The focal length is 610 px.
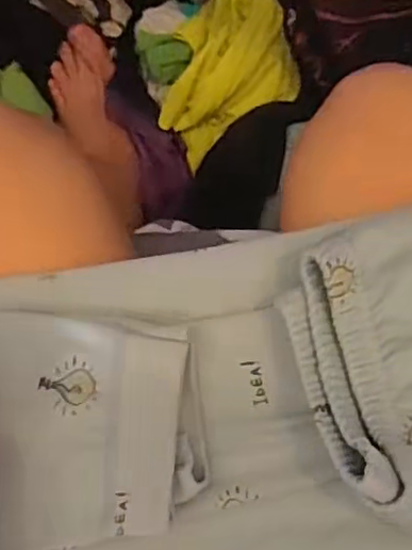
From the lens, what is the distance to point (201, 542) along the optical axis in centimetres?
30.8

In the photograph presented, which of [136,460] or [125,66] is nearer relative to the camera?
[136,460]

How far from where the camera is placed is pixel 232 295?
34.0cm

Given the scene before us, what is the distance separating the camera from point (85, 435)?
1.020 ft

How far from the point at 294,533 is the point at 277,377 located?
0.09 m

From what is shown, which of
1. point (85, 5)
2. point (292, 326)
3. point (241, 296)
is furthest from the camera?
point (85, 5)

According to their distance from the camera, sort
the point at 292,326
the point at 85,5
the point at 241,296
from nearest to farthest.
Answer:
the point at 292,326
the point at 241,296
the point at 85,5

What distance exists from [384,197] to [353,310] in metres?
0.08

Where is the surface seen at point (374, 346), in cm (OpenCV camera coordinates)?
(8.4, 3.7, 30.4)

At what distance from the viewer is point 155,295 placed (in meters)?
0.33

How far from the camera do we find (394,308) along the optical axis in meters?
0.31

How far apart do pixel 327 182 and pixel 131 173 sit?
504 millimetres

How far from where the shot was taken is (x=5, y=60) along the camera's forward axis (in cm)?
87.8

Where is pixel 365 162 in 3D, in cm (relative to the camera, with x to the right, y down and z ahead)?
(9.0, -6.0, 36.1)

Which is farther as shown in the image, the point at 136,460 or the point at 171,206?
the point at 171,206

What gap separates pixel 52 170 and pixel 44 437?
15.8cm

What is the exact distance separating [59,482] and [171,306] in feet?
0.36

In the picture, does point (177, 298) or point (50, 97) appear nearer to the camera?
point (177, 298)

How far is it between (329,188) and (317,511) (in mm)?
184

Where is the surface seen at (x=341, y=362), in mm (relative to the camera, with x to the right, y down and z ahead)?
(67, 44, 301)

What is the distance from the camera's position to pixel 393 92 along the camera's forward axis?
1.179 feet

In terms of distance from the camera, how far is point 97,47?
2.827 ft

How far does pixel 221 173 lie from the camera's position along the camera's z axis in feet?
2.95
